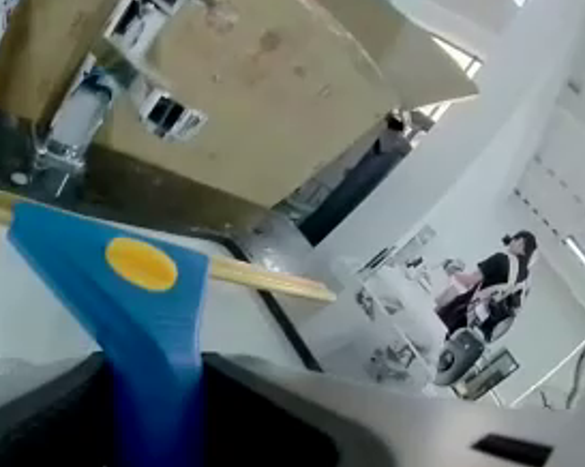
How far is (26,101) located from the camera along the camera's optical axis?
20.2 centimetres

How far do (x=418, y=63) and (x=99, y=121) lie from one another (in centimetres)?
61.7

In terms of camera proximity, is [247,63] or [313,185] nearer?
[247,63]

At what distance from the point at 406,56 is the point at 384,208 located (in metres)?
0.98

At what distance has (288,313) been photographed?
1.201ft

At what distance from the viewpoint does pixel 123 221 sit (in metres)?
0.24

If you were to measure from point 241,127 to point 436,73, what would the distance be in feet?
1.46

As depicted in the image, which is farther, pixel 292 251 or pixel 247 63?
pixel 292 251

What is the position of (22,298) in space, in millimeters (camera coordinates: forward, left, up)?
(147, 156, -46)

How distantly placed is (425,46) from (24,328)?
80.5 cm

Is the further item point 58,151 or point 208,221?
point 208,221

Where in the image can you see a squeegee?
(118, 283)

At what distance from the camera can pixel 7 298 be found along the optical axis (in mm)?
138

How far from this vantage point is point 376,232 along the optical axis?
5.122 feet

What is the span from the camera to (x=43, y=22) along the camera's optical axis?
0.554 feet

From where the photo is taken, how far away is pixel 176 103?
144 millimetres

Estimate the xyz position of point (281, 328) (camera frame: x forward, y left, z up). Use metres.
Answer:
(0.352, 0.008, -0.101)

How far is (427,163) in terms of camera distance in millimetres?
1492
